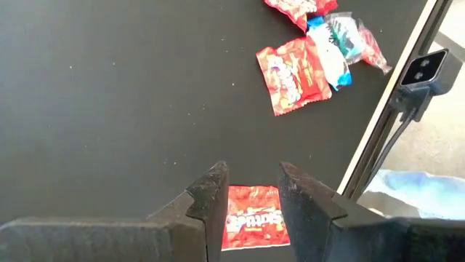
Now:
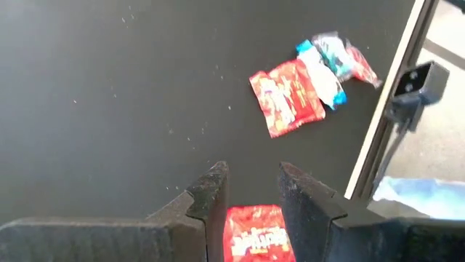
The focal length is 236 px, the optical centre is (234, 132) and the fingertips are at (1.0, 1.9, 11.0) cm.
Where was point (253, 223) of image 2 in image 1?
[250, 202]
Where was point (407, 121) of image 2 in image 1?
[412, 110]
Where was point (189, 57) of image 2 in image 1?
[195, 27]
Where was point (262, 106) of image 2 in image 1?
[268, 83]
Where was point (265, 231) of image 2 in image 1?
[261, 211]
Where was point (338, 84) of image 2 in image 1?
[345, 64]
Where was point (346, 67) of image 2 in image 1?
[356, 50]
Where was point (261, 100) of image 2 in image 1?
[267, 77]
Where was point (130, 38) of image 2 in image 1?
[132, 2]
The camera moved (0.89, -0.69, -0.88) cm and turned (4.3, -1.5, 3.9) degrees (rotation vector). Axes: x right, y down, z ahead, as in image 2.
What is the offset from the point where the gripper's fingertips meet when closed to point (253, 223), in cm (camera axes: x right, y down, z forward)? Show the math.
In image 1: (250, 202)
Lens distortion: small
Corrected for the turn = (250, 202) rotated by (-4.3, 1.5, -3.9) degrees = (262, 220)
Disparity in x = 262 - 253 = 9 px, too small to triangulate
Depth by eye: about 26.6 cm
Right of the camera: about 2.3 cm
Down from the camera: about 10.2 cm
Offset = (right, down, depth) - fingertips = (2.3, 10.2, 26.6) - (1.0, 1.9, 11.0) = (1.3, 8.3, 15.6) cm
Between the fingers? no
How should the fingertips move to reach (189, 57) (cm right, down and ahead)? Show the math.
In image 1: (195, 27)
Lens distortion: small
Corrected for the turn = (195, 27) rotated by (-4.3, 1.5, -3.9) degrees = (196, 51)
Disparity in x = 196 - 189 = 7 px, too small to triangulate
Depth by eye: about 28.9 cm
Right of the camera = (x - centre x) * depth / focal length = (189 - 234) * 28.9 / 236 = -5.5 cm
Down from the camera = (y - centre y) * depth / focal length = (57 - 132) * 28.9 / 236 = -9.2 cm
Offset = (right, down, depth) - fingertips = (-5.5, -9.2, 28.9) - (1.0, 1.9, 11.0) = (-6.5, -11.1, 17.9) cm
Between the fingers? no
